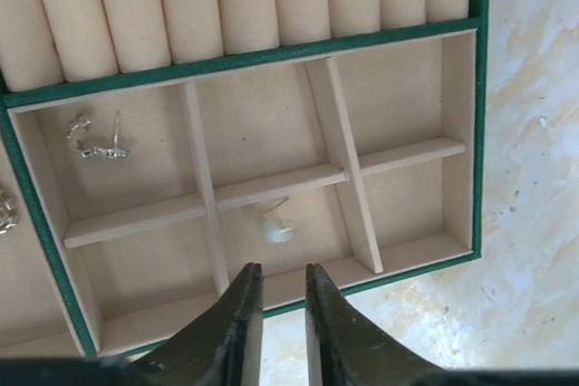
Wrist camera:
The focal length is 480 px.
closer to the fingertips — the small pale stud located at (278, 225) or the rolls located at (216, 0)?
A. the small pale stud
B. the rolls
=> A
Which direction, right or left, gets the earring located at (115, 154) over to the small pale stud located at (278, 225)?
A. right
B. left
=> A
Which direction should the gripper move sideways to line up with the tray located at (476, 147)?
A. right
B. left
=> A
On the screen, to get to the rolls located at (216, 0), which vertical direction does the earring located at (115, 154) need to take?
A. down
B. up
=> B
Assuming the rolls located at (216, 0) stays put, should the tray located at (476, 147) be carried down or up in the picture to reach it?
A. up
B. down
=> A
